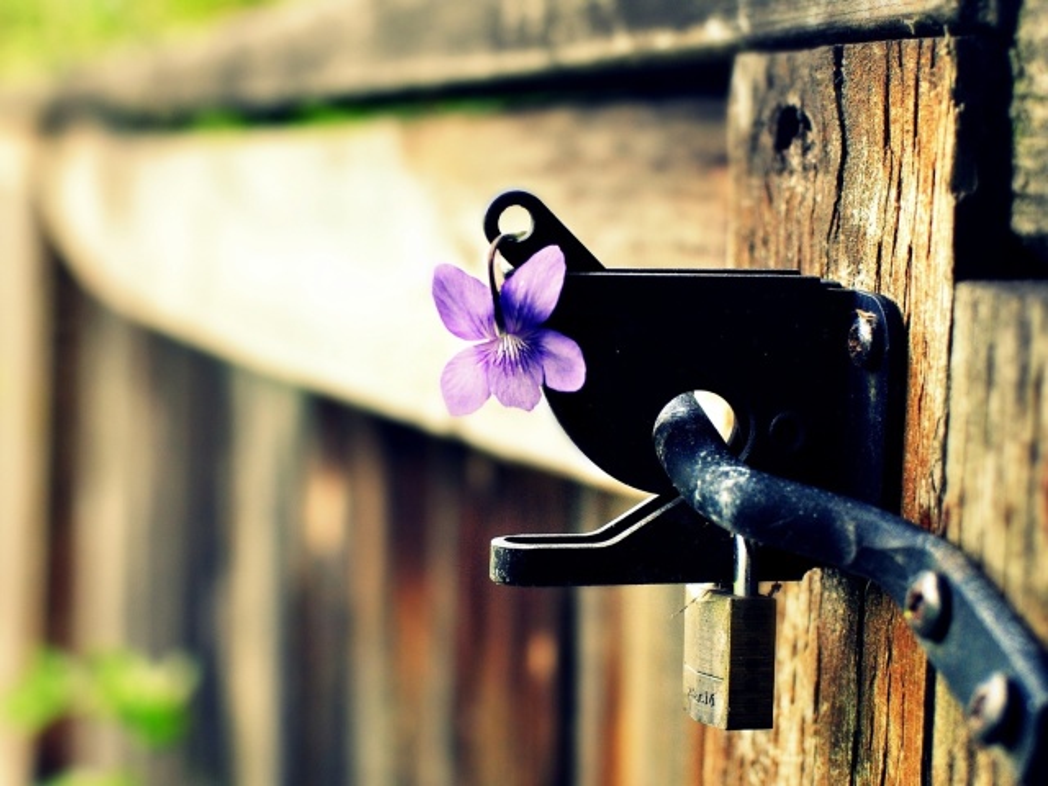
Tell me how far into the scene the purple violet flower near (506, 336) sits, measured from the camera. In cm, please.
The depth is 36.4 centimeters.

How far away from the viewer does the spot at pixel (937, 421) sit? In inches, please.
About 14.4 inches from the camera.

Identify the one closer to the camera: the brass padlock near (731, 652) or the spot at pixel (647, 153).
It's the brass padlock near (731, 652).

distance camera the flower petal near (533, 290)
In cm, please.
Its depth is about 36.0 centimeters.

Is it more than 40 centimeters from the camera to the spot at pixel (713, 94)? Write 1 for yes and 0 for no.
1

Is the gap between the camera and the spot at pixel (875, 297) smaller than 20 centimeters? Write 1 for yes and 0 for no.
0

